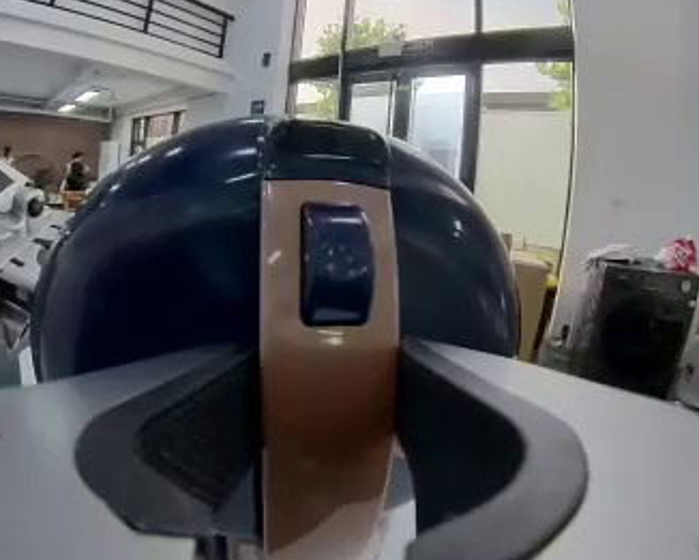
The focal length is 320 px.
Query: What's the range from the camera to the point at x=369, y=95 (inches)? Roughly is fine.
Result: Approximately 136 in.
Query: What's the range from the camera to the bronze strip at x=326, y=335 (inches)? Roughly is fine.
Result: Approximately 3 in.
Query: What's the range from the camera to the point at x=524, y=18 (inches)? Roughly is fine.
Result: Approximately 92 in.
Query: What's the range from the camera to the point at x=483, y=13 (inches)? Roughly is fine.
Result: Approximately 99 in.
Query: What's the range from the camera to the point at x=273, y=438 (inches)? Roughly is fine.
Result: Approximately 4 in.
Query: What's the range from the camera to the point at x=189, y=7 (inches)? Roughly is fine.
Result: Approximately 136 in.
